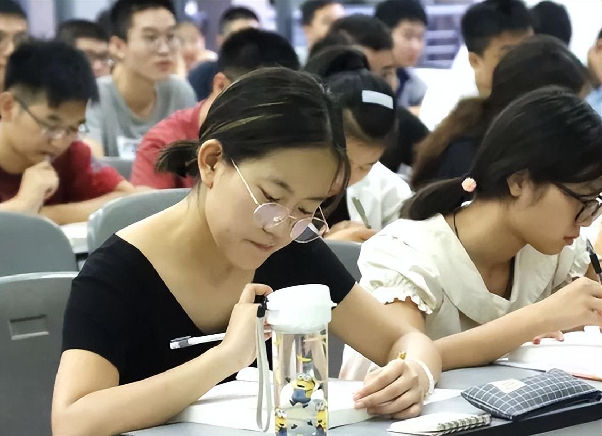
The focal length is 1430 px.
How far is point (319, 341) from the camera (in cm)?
157.7
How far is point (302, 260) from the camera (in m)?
2.00
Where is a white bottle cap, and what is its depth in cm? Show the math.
Position in the image: (300, 309)
Endpoints: (266, 314), (335, 304)
Apparent span = √((335 − 266)² + (314 − 304)²) = 70 px
True span ≈ 7.5 cm
Depth = focal length × true span ÷ apparent span = 1430 × 7.5 ÷ 70 = 153.2 cm
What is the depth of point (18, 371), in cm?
200.3
